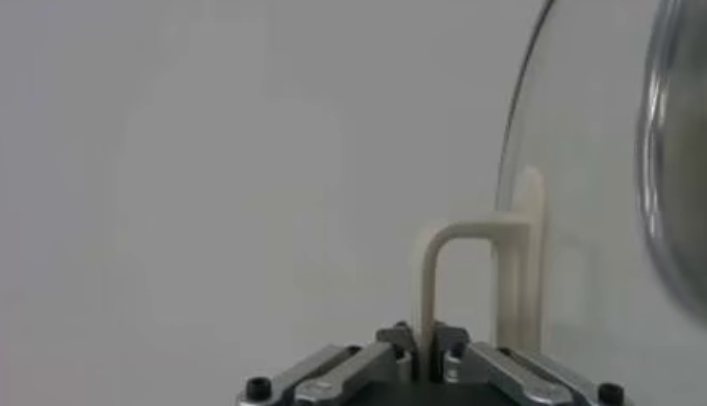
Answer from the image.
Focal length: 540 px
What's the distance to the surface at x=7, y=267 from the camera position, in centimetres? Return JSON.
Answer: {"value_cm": 68}
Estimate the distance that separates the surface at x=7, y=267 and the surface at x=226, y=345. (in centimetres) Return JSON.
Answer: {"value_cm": 30}
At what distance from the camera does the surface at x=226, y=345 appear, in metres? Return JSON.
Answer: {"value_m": 0.61}
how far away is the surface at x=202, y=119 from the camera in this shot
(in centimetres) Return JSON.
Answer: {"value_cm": 62}
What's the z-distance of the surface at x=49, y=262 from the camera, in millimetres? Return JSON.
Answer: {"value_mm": 666}
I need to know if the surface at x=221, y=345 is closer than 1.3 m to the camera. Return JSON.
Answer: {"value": true}
